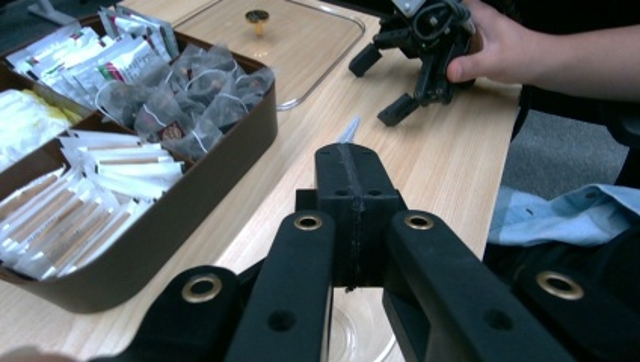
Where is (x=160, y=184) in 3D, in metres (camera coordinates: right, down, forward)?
(-0.118, 0.003, 0.244)

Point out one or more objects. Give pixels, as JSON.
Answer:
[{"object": "small packet", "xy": [347, 130]}]

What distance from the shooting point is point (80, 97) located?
31.5 cm

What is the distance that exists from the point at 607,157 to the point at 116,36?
1.620 metres

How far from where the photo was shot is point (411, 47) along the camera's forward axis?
0.375m

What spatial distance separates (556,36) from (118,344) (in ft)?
1.551

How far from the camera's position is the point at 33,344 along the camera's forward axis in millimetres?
219

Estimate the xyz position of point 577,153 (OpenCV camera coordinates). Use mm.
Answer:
(1014, -107, 1268)

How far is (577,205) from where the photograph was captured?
1.276 feet

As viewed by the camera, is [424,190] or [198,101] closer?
[198,101]

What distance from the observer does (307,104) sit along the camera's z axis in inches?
15.05

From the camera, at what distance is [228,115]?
0.895 feet

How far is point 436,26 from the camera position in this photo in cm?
30.0

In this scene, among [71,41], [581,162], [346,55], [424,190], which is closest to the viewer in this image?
[424,190]

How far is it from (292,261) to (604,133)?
176.2 centimetres

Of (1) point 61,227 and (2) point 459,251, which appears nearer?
(2) point 459,251

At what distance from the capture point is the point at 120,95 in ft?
0.910

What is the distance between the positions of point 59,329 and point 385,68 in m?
0.423
